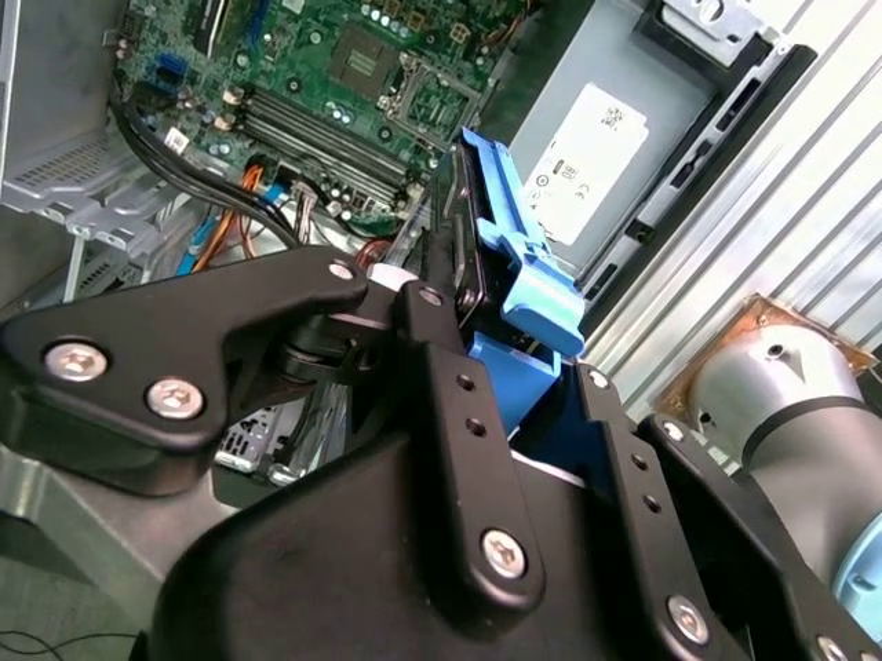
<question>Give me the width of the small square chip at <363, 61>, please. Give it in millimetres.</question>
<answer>43</answer>
